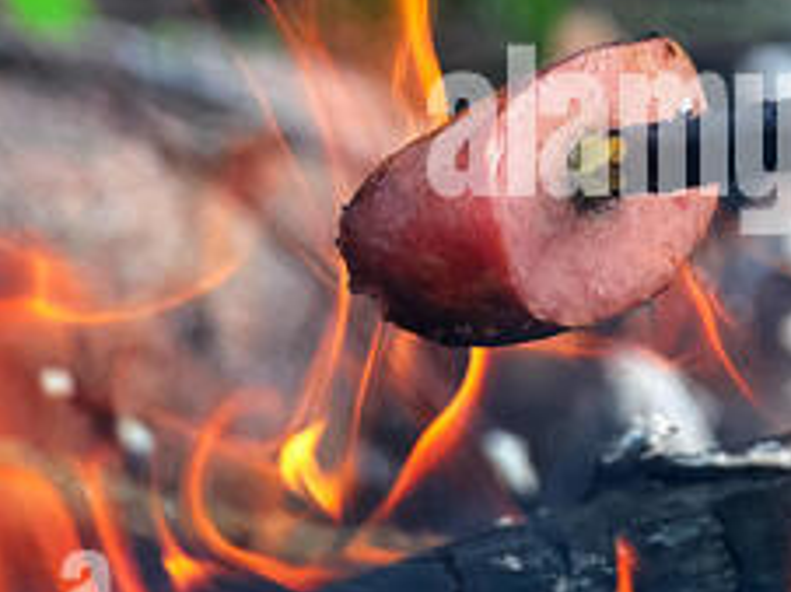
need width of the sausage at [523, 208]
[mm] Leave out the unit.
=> 33
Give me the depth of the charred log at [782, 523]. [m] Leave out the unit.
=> 0.361
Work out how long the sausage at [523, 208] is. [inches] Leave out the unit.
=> 2.1
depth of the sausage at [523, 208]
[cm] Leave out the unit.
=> 34.0
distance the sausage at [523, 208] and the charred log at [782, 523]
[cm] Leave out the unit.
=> 6.1
